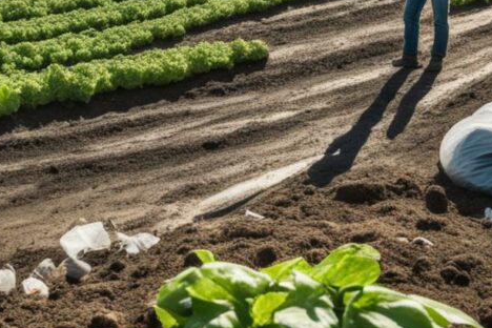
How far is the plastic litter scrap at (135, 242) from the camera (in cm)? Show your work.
Edges: (116, 240), (160, 239)
Real size ≈ 36.5 cm
Size in pixels = sqrt((160 - 116)^2 + (240 - 239)^2) = 44 px
Focal length ≈ 800 px
Depth = focal length * real size / size in pixels = 800 * 36.5 / 44 = 663.6 cm
